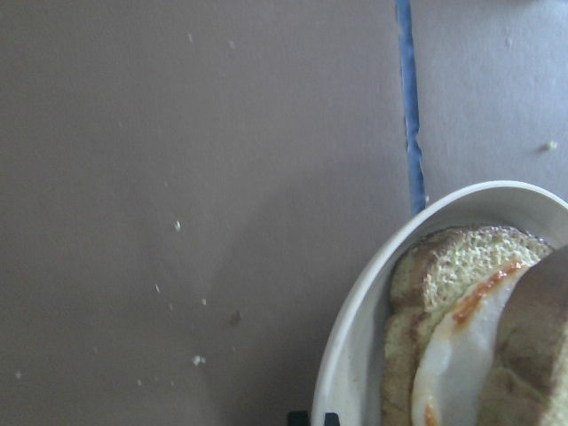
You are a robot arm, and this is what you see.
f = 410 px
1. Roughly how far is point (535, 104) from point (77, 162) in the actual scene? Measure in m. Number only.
0.272
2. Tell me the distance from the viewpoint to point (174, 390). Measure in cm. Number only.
17.6
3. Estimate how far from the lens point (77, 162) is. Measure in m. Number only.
0.170
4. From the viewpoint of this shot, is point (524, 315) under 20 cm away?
Yes
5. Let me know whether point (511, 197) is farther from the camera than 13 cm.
Yes
